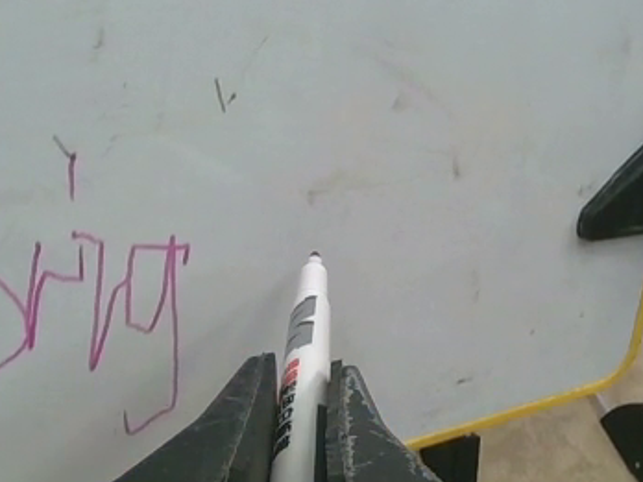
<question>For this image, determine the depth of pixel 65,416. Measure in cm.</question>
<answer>22.5 cm</answer>
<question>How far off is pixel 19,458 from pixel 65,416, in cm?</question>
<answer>1.9 cm</answer>
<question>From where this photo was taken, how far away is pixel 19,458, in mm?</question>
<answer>224 mm</answer>
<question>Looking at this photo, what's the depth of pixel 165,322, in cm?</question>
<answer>22.6 cm</answer>
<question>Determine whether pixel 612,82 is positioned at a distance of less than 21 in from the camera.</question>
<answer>Yes</answer>
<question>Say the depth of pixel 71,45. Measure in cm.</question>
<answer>18.5 cm</answer>
